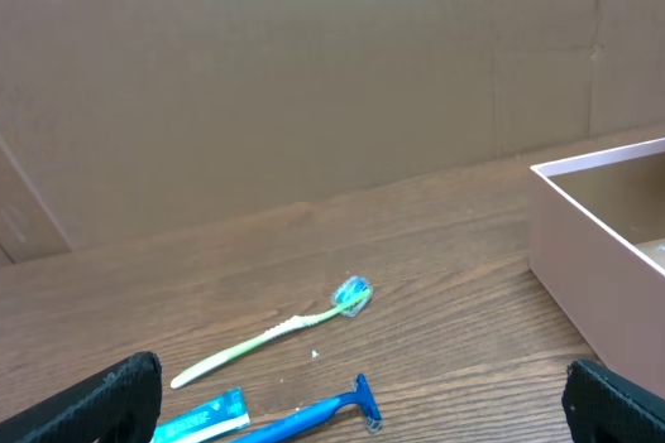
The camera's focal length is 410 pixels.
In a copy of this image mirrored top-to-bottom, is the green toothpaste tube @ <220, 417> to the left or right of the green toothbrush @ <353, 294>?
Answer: Left.
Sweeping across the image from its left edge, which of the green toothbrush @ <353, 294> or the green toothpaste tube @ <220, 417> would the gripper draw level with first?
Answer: The green toothpaste tube.
